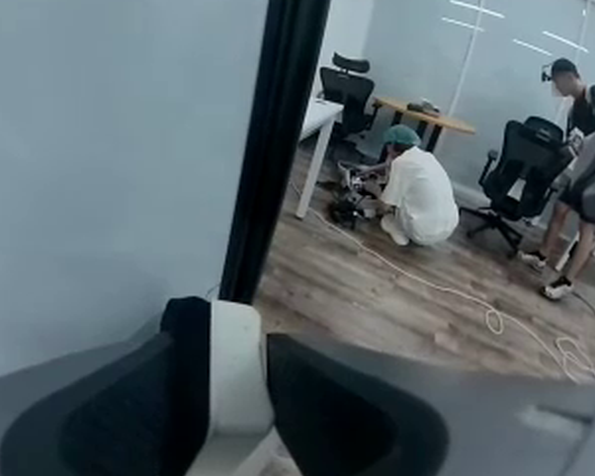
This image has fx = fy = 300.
the depth at the eraser @ (218, 396)? Measure in mm. Answer: 100
the depth at pixel (228, 394)? Measure in mm. Answer: 102
the depth at pixel (222, 291)? Measure in mm. Answer: 194
the depth at pixel (388, 50)? Measure in mm. Answer: 2812
the depth at pixel (176, 178)? Measure in mm. Answer: 92
